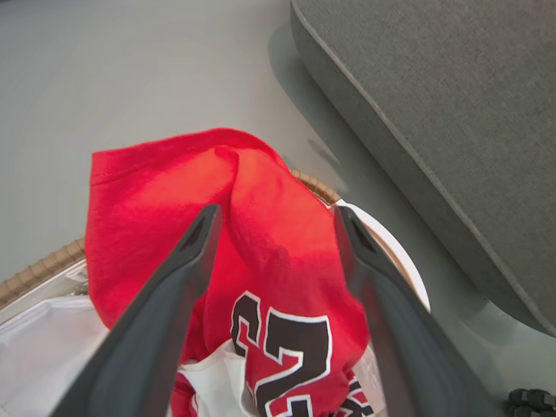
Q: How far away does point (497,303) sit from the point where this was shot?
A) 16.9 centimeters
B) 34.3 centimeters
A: B)
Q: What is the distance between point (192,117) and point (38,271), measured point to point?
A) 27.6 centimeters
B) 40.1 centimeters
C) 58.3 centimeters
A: A)
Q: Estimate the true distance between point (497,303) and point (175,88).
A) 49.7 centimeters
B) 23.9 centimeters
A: A)
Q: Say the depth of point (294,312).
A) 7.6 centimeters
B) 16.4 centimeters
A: B)
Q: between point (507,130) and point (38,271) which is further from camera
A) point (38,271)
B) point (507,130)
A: B)
